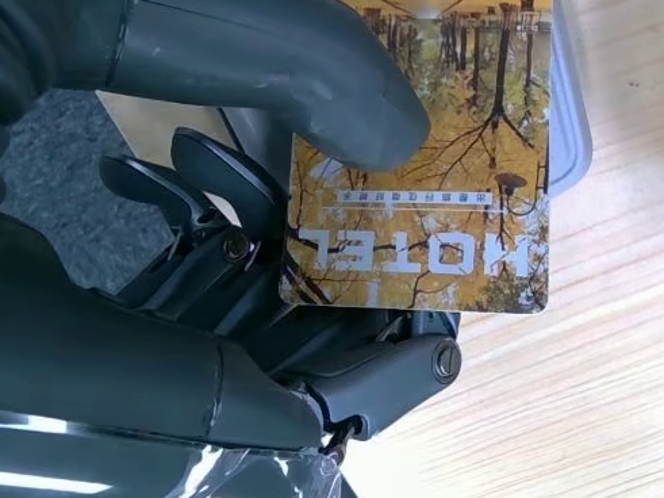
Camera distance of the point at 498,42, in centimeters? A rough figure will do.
12

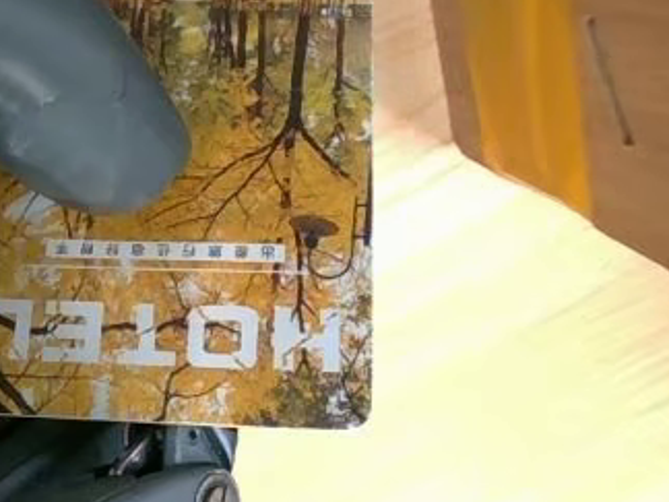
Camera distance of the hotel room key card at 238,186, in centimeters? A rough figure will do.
12

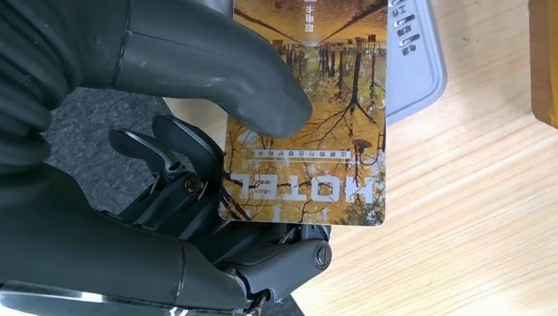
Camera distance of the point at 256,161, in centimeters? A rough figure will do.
13

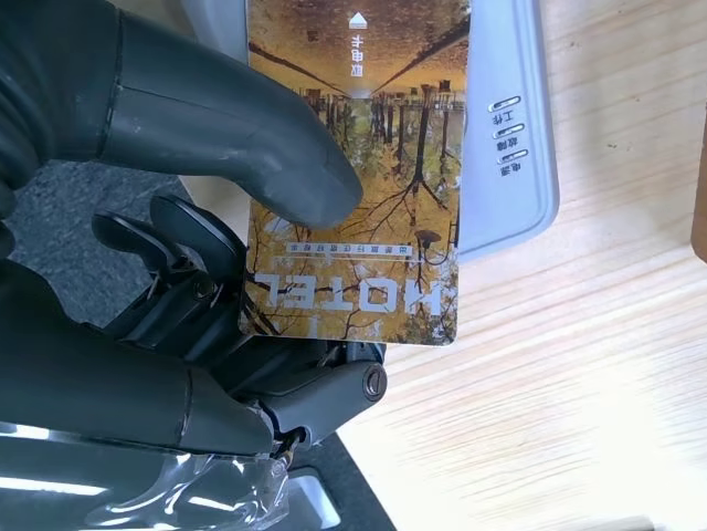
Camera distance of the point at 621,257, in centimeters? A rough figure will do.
20

